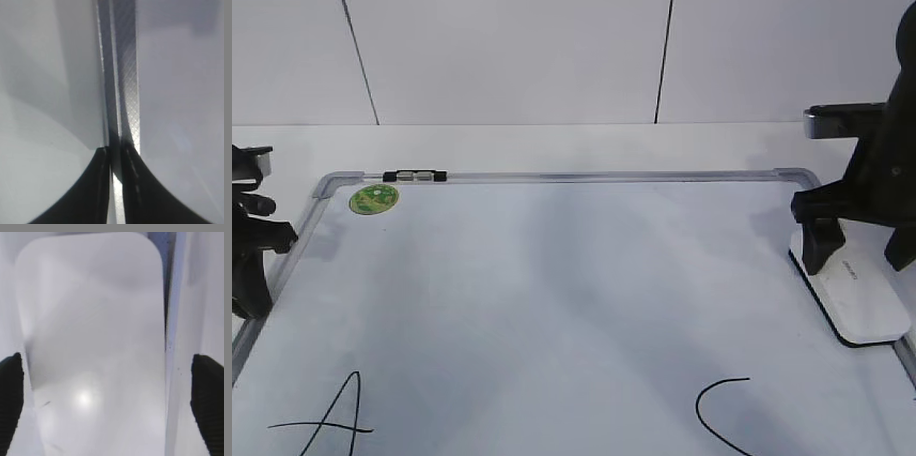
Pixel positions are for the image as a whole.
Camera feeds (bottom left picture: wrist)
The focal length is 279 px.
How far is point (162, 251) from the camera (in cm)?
13.8
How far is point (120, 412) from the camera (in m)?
0.137
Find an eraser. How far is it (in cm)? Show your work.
Position in the image: (91, 332)
Endpoints: (27, 350), (164, 345)
Size in the image = √((164 − 27)² + (350 − 345)²) = 137 px
Physical size ≈ 6.2 cm
Distance from the camera = focal length × physical size / size in the image = 279 × 6.2 / 137 = 12.6 cm
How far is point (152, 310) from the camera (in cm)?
12.2
